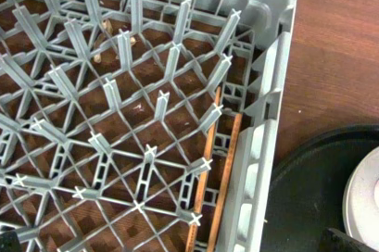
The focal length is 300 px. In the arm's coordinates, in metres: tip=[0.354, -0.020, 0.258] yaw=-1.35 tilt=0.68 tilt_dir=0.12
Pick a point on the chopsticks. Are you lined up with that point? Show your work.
Chopsticks: at (222, 192)
Going straight down, the gripper lands at: (151, 218)
Gap right in the picture ≈ 0.082 m
Gap up in the picture ≈ 0.031 m
Picture right, in the arm's axes = (cos(yaw), sin(yaw)) = (cos(-1.35), sin(-1.35)) = (0.219, -0.976)
Picture up, in the arm's axes = (-sin(yaw), cos(yaw)) = (0.976, 0.219)
Move = gap right × picture right + gap up × picture up = 0.082 × (0.219, -0.976) + 0.031 × (0.976, 0.219) = (0.048, -0.073) m
Goal = tip + move = (0.354, -0.020) + (0.048, -0.073) = (0.402, -0.093) m
Distance to move = √(0.048² + (-0.073)²) = 0.087 m
Lined up (within 0.02 m)? 0.087 ≥ 0.02, so no
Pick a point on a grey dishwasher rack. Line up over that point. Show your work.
Grey dishwasher rack: at (61, 140)
Going straight down, the gripper lands at: (151, 218)
Gap right in the picture ≈ -0.105 m
Gap up in the picture ≈ 0.086 m
Picture right, in the arm's axes = (cos(yaw), sin(yaw)) = (cos(-1.35), sin(-1.35)) = (0.219, -0.976)
Picture up, in the arm's axes = (-sin(yaw), cos(yaw)) = (0.976, 0.219)
Move = gap right × picture right + gap up × picture up = -0.105 × (0.219, -0.976) + 0.086 × (0.976, 0.219) = (0.061, 0.121) m
Goal = tip + move = (0.354, -0.020) + (0.061, 0.121) = (0.415, 0.101) m
Distance to move = √(0.061² + 0.121²) = 0.136 m
Lined up to begin with (within 0.02 m)? 0.136 ≥ 0.02, so no
